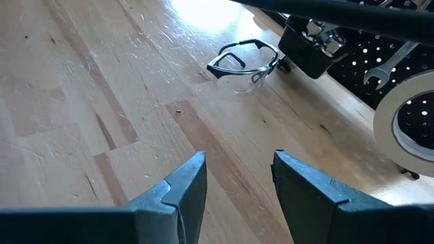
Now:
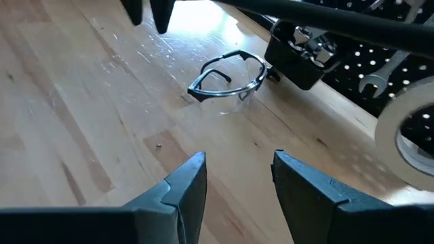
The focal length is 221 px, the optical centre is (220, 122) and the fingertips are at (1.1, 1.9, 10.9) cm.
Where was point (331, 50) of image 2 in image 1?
[340, 42]
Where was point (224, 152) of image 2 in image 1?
[236, 124]
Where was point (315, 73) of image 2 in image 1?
[324, 62]
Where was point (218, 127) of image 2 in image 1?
[232, 103]
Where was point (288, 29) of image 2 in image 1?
[301, 22]
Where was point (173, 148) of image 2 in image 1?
[191, 115]
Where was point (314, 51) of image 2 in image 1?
[324, 42]
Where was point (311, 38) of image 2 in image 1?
[323, 30]
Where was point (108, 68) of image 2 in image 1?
[136, 43]
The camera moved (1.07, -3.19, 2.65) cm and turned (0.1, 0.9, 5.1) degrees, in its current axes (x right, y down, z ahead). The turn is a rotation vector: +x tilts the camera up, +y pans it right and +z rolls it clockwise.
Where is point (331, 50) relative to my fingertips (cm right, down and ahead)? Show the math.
Match in image 1: (340, 42)
Lens distortion: small
With the camera's turn undone = (340, 42) rotated by (-0.1, -0.9, -5.1) degrees = (328, 33)
Disparity in y = 33 - 50 = -17 px
Pixels from centre = 33 - 122 = -89 px
Depth = (focal length * move down - pixels from centre * move ahead) / disparity = (221 * (-3.19) - (-89) * 2.65) / (-17) = (-704.99 - (-235.85)) / (-17) = -469.14 / (-17) = 27.6 cm
Right of the camera = (x - centre x) * depth / focal length = (331 - 220) * 27.6 / 221 = 13.9 cm
Down from the camera = (y - centre y) * depth / focal length = (50 - 122) * 27.6 / 221 = -9.0 cm
From the fingertips = (right, down, depth) - fingertips = (13.9, -9.0, 27.6) - (1.1, 1.9, 10.9) = (12.8, -10.9, 16.7) cm
Would closing now pinch that exact spot? no
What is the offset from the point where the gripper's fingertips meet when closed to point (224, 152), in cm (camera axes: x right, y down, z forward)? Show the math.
Match in image 1: (236, 124)
Lens distortion: small
With the camera's turn undone = (236, 124) rotated by (-0.1, -0.9, -5.1) degrees = (233, 123)
Disparity in y = 123 - 152 = -29 px
Pixels from centre = 123 - 122 = 1 px
Depth = (focal length * move down - pixels from centre * move ahead) / disparity = (221 * (-3.19) - 1 * 2.65) / (-29) = (-704.99 - 2.65) / (-29) = -707.64 / (-29) = 24.4 cm
Right of the camera = (x - centre x) * depth / focal length = (224 - 220) * 24.4 / 221 = 0.4 cm
Down from the camera = (y - centre y) * depth / focal length = (152 - 122) * 24.4 / 221 = 3.3 cm
From the fingertips = (right, down, depth) - fingertips = (0.4, 3.3, 24.4) - (1.1, 1.9, 10.9) = (-0.7, 1.4, 13.5) cm
Would closing now pinch that exact spot? no
